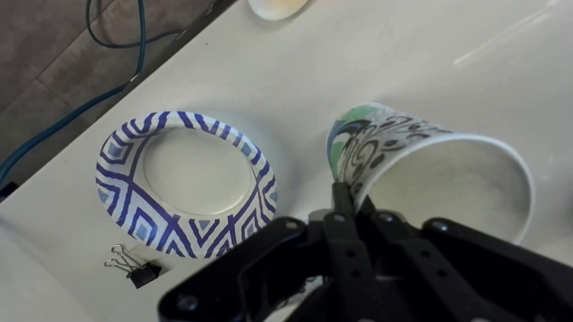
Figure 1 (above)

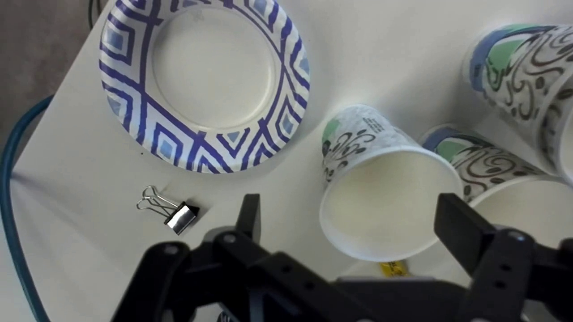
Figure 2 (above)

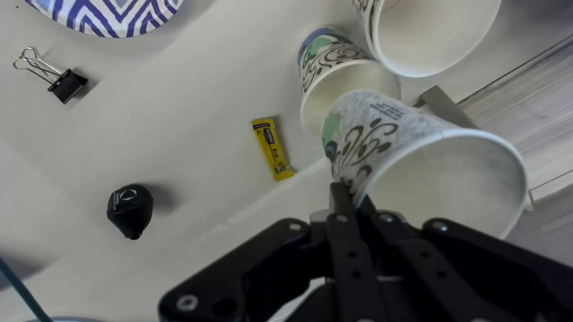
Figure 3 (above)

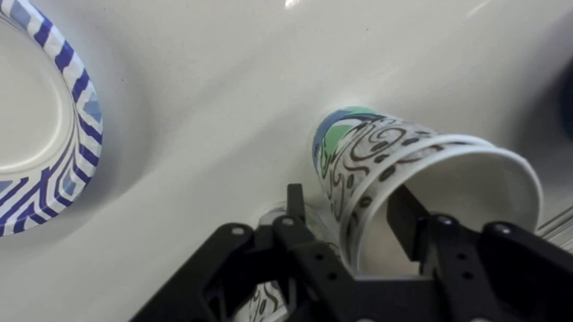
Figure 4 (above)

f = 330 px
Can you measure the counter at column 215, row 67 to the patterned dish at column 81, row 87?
7.7 cm
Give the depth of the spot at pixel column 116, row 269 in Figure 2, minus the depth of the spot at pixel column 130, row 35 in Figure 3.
9.7 cm
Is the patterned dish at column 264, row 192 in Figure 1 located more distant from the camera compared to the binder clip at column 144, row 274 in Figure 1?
No
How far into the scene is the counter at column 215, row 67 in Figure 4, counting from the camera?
21.2 cm
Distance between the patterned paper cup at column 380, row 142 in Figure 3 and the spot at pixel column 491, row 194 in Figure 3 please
7.4 cm
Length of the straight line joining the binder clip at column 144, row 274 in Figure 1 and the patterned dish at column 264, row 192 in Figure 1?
19.0 cm
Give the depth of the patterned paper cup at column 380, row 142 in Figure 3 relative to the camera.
14.8 cm
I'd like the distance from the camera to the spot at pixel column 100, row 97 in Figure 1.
115.8 cm
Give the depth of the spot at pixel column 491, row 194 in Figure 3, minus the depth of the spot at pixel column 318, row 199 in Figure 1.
-15.5 cm
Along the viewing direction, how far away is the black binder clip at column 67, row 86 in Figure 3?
32.8 cm
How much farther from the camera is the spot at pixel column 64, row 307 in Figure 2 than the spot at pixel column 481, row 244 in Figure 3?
30.3 cm
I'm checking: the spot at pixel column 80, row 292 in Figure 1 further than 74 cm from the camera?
No
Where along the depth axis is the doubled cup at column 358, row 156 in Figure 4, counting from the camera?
16.6 cm
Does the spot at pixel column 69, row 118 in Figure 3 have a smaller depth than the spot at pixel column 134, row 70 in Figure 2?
No
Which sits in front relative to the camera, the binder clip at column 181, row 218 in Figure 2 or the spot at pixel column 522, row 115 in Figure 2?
The spot at pixel column 522, row 115 in Figure 2
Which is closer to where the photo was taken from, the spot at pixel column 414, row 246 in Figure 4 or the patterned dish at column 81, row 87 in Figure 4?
The spot at pixel column 414, row 246 in Figure 4
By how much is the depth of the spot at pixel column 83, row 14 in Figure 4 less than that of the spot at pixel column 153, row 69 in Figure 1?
7.6 cm
